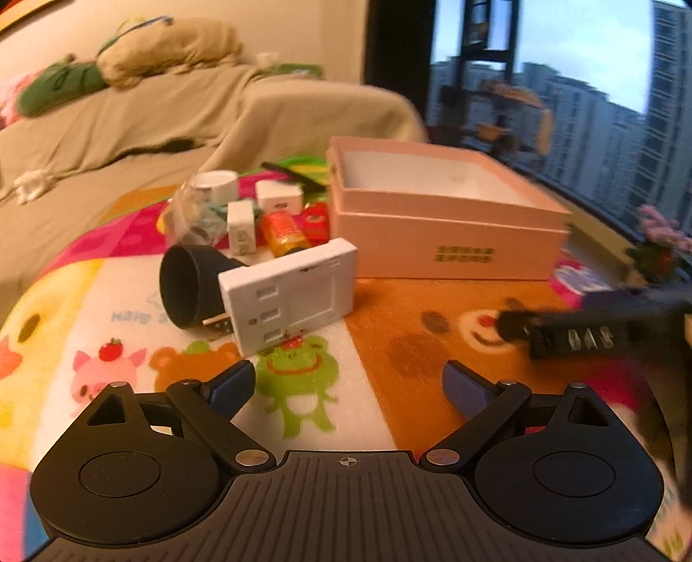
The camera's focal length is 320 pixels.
the black cylindrical cup at <188, 285> camera range - 0.17 m
farther from camera (the spot at pixel <462, 184> vs the spot at pixel <572, 368>) - The spot at pixel <462, 184>
the play mat at <129, 302> camera range - 0.19 m
